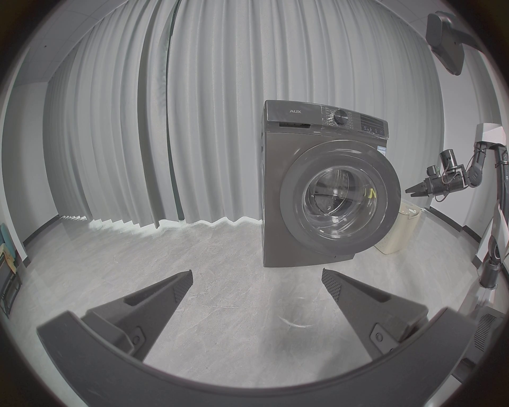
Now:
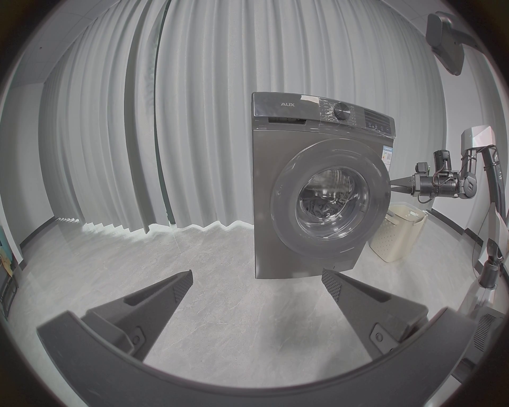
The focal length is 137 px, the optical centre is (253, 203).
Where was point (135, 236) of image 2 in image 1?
[144, 231]
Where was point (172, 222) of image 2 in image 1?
[182, 218]
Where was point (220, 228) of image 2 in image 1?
[227, 223]
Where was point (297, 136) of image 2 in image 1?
[303, 138]
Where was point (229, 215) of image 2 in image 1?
[236, 211]
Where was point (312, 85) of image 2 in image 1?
[314, 89]
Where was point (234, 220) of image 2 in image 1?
[241, 216]
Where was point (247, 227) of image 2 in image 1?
[253, 222]
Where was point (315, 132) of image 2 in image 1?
[318, 134]
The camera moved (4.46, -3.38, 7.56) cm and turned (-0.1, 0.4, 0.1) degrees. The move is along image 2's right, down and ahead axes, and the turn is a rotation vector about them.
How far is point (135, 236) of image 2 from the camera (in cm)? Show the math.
Same point in image 1: (144, 231)
Lens distortion: too large to triangulate
Depth by eye ≈ 101.5 cm
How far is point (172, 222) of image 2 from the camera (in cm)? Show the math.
Same point in image 1: (182, 218)
Lens distortion: too large to triangulate
Depth by eye ≈ 114.7 cm
